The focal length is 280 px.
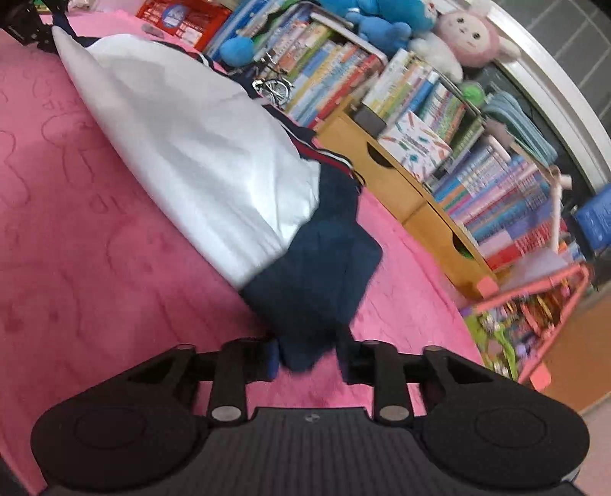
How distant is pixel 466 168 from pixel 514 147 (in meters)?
0.125

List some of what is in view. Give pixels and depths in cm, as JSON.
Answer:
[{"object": "pink blanket", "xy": [76, 267], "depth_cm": 10.2}, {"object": "wooden drawer box", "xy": [397, 179], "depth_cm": 49.3}]

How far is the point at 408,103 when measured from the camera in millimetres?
498

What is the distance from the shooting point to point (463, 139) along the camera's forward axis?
1.574 ft

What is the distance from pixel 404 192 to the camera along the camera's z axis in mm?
496

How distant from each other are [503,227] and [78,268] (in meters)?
0.626

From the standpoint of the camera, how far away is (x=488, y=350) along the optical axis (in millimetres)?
351

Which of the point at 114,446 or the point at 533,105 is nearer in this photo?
the point at 114,446

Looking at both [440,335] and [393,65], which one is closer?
[440,335]

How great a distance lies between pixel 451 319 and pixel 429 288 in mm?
59

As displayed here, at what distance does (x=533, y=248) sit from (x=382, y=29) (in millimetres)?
542

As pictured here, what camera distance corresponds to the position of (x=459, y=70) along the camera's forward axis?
18.51 inches

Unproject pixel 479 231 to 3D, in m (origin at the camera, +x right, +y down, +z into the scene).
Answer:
(0.332, -0.064, 0.501)

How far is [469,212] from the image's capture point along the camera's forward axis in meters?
0.489

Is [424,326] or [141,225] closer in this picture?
[141,225]

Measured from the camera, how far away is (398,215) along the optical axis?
511 mm

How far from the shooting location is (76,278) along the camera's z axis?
99 mm

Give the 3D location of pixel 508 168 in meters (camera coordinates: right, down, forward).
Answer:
(0.371, -0.180, 0.430)
